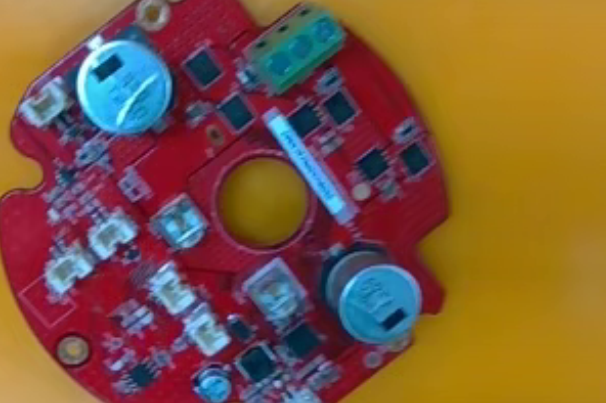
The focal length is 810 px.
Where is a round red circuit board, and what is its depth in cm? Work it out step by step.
Location: (101, 264)
Edge pixels: (54, 355), (389, 70)
Size in the image = √((389 − 54)² + (355 − 70)²) = 440 px
True size ≈ 9.0 cm
Depth = focal length × true size ÷ size in the image = 810 × 9.0 ÷ 440 = 16.6 cm
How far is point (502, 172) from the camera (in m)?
0.172
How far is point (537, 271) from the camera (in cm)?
18.0
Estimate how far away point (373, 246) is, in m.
0.171
